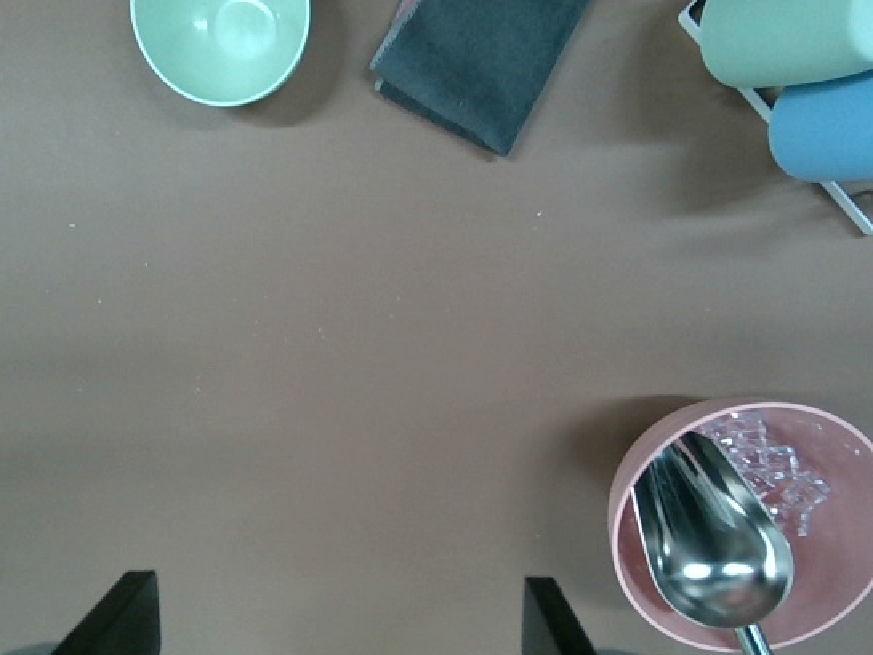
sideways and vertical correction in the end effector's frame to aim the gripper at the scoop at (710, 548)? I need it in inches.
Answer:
right 9.9 inches, down 4.3 inches
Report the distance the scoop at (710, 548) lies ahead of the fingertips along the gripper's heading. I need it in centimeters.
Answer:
roughly 27.5 centimeters
